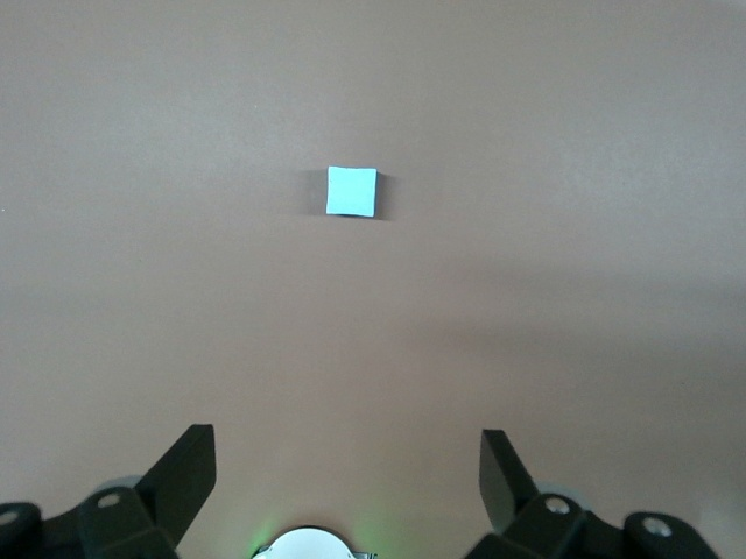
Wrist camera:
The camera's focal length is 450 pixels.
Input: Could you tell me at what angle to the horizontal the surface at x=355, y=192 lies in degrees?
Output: 18 deg
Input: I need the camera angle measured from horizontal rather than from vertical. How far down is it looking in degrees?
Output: 81 deg
